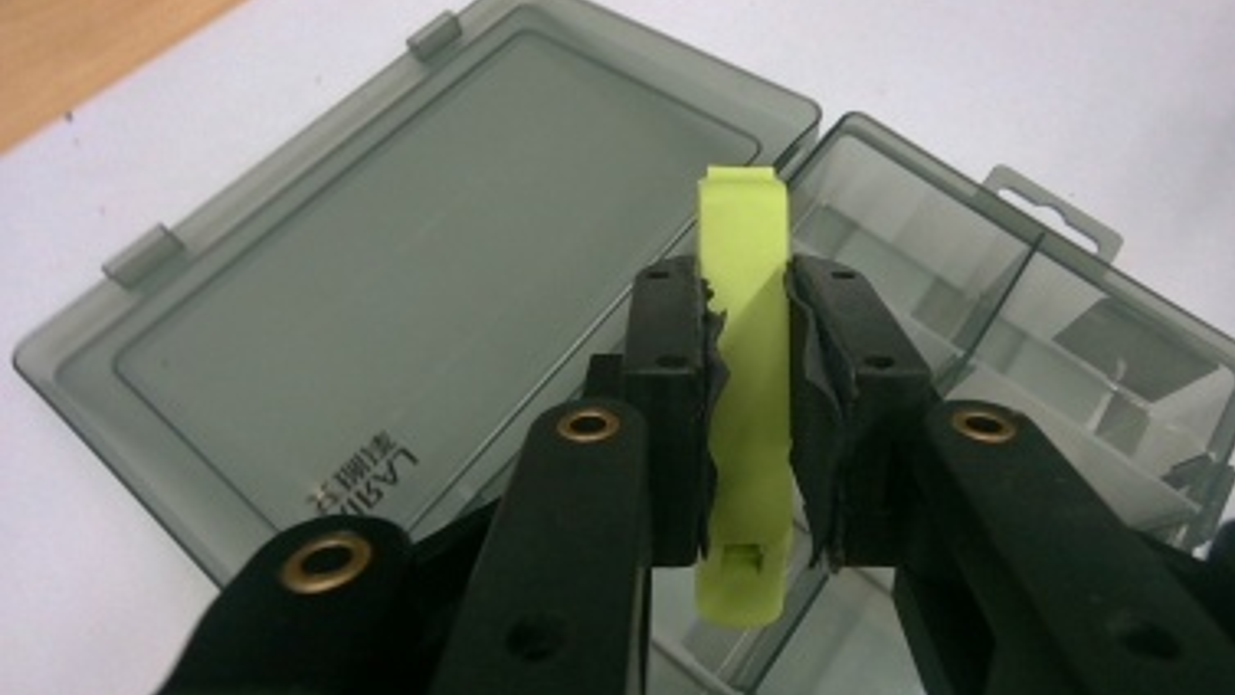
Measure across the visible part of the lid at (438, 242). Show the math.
Physical size: about 20.6 cm
Edge pixels: (151, 508), (662, 37)
Size in pixels = sqrt((662 - 151)^2 + (508 - 37)^2) = 695 px
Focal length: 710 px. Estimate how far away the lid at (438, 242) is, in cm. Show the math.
Distance = focal length * physical size / size in pixels = 710 * 20.6 / 695 = 21.0 cm
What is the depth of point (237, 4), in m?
0.275
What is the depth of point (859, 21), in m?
0.277
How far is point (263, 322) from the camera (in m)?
0.204
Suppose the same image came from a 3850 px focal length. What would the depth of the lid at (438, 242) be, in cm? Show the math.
Distance = focal length * physical size / size in pixels = 3850 * 20.6 / 695 = 114.1 cm
